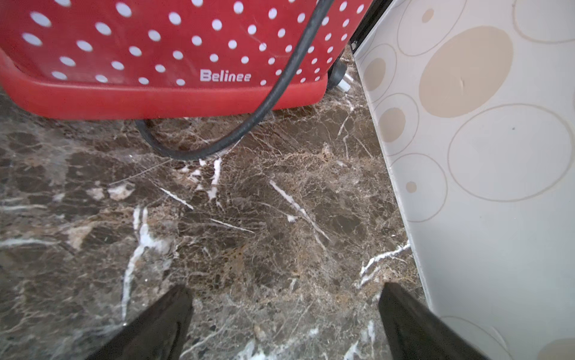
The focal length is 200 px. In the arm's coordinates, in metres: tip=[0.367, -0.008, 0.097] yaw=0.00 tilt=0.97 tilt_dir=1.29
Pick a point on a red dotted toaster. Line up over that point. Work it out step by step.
Red dotted toaster: pixel (162, 56)
Going straight down, the gripper lands at: (247, 288)
Error right in the picture ≈ -0.088 m
Error up in the picture ≈ 0.134 m
Picture right, in the arm's axes = (cos(yaw), sin(yaw)) = (cos(0.00), sin(0.00)) = (1.000, 0.000)
Picture up, in the arm's axes = (-sin(yaw), cos(yaw)) = (0.000, 1.000)
Move = error right × picture right + error up × picture up = -0.088 × (1.000, 0.000) + 0.134 × (0.000, 1.000) = (-0.088, 0.134) m
New position = tip + move = (0.367, -0.008) + (-0.088, 0.134) = (0.279, 0.126) m
Distance to move = √((-0.088)² + 0.134²) = 0.160 m
Lined up already (within 0.02 m)? 0.160 ≥ 0.02, so no
